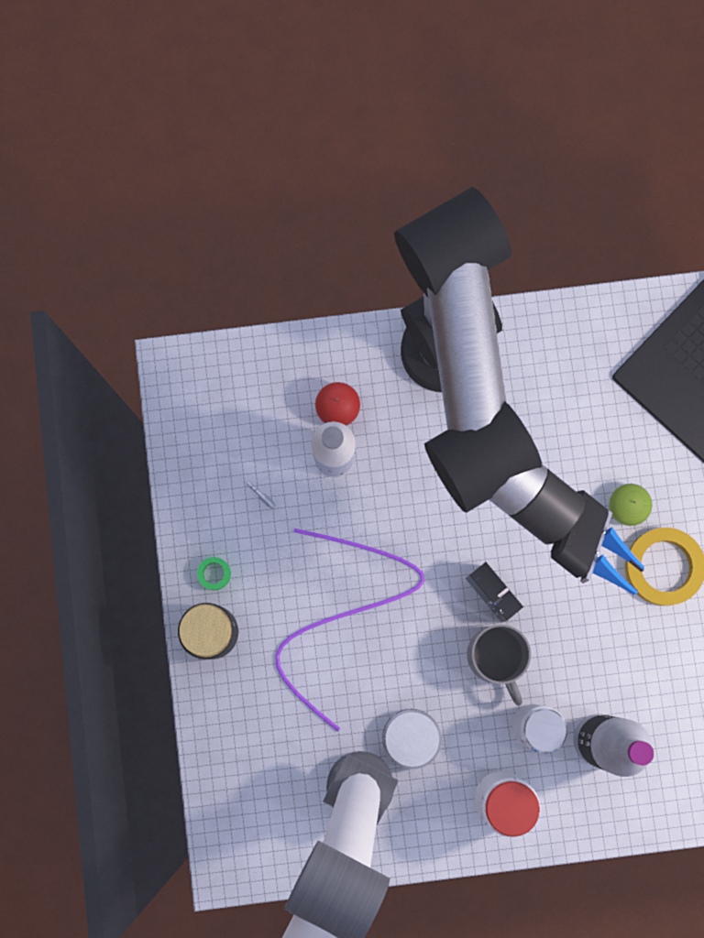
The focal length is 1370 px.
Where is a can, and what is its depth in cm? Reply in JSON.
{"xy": [412, 738], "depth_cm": 196.8}
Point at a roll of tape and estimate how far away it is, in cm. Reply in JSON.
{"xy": [690, 554], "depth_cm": 201.6}
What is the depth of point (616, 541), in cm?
168.8
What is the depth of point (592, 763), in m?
1.902
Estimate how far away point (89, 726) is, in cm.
186.1
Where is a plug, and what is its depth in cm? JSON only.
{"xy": [262, 496], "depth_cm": 204.1}
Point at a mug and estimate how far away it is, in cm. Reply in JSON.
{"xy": [500, 657], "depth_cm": 201.5}
